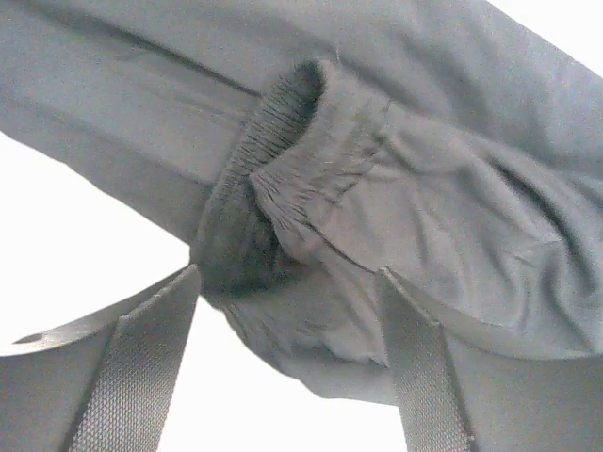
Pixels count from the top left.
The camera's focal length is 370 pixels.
- the spot at pixel (157, 360) distance from the elastic waistband seen at (283, 141): 6 inches
- the elastic waistband seen at (283, 141) depth from viewpoint: 9 inches
- the spot at pixel (157, 360) vs the spot at pixel (261, 72) farther: The spot at pixel (261, 72)
